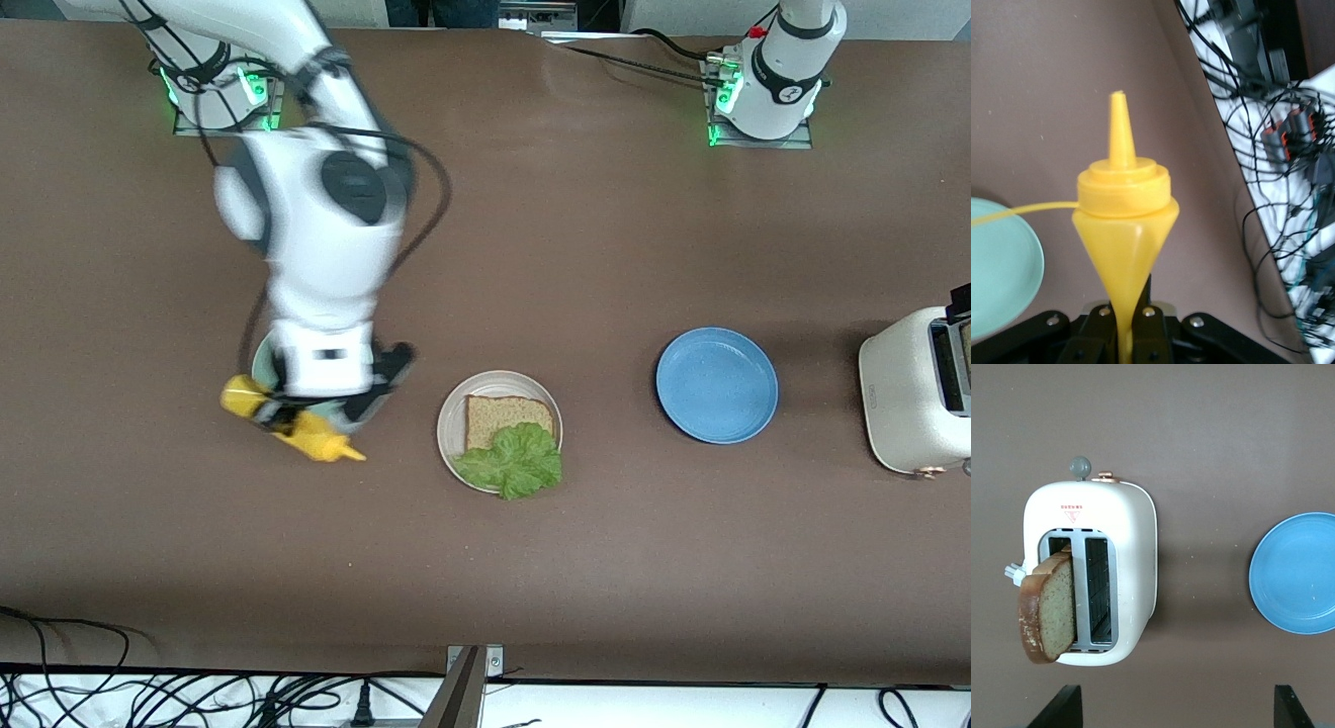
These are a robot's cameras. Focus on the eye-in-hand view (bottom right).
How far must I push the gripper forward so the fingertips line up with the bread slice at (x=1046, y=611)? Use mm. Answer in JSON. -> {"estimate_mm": 158}
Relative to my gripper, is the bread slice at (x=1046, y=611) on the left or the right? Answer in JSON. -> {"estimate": "left"}
